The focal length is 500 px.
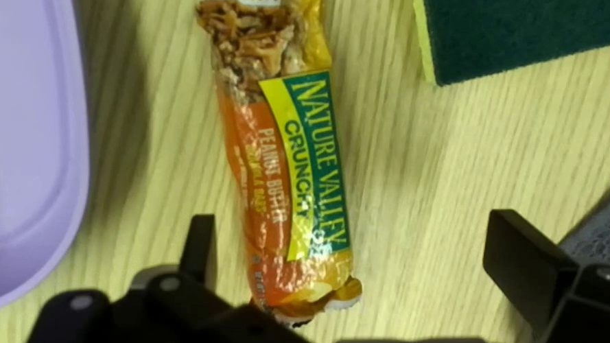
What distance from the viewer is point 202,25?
0.176m

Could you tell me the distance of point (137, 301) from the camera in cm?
11.0

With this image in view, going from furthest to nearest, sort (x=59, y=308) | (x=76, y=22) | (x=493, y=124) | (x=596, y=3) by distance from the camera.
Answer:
(x=493, y=124), (x=596, y=3), (x=76, y=22), (x=59, y=308)

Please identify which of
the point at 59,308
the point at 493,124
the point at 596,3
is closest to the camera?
the point at 59,308

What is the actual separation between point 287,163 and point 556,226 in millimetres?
122

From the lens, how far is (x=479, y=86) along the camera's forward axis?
20.3cm

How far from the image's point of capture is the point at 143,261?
207mm

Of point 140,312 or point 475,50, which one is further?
point 475,50

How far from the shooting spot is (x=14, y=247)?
0.195 m

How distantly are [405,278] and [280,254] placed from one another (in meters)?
0.065

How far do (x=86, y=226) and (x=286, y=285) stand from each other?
88mm

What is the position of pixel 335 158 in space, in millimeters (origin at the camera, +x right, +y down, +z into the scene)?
(10, -4, 179)

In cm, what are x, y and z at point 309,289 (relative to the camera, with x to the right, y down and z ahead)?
(0.1, 4.5, 18.9)

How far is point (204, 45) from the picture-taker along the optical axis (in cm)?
18.9

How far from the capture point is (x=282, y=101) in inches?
6.69

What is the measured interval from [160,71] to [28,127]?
5.6 cm

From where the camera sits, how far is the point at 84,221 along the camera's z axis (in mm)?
201

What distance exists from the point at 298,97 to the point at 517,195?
105 millimetres

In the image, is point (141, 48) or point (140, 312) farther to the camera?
point (141, 48)

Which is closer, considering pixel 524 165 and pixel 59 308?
pixel 59 308

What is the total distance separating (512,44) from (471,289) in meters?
0.103

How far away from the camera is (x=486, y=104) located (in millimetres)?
205

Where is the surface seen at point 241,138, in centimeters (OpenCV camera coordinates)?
(-2.2, -1.1, 17.4)
